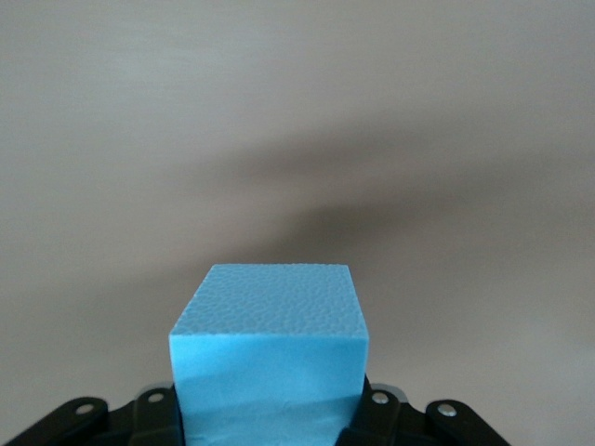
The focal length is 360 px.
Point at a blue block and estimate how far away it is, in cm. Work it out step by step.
Position in the image: (270, 338)
Opposite edges: (171, 354), (366, 354)
Apparent span = 366 - 171 = 195 px
True span ≈ 6.1 cm
Depth = focal length × true span / apparent span = 360 × 6.1 / 195 = 11.3 cm
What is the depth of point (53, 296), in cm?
31.4
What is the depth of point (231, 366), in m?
0.113
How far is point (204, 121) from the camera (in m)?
0.276
